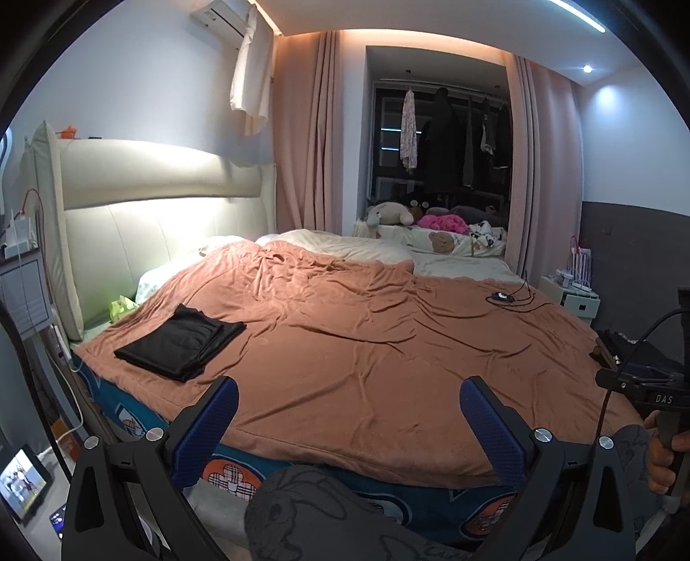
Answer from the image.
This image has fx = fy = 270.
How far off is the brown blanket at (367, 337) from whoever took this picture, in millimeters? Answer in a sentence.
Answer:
It's roughly 695 mm from the lens.
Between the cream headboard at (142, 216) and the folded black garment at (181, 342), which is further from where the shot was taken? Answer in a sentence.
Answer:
I'd go with the cream headboard.
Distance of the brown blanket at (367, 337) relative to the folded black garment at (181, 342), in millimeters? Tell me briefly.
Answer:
Roughly 481 mm in a straight line.
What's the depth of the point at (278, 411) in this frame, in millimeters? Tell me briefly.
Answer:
Around 402 mm.
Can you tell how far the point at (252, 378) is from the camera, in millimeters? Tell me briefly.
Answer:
Around 481 mm.
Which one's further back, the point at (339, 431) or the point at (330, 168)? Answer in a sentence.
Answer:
I think the point at (330, 168).
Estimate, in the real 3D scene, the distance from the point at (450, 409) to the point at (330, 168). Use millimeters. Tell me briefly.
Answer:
Around 1763 mm.
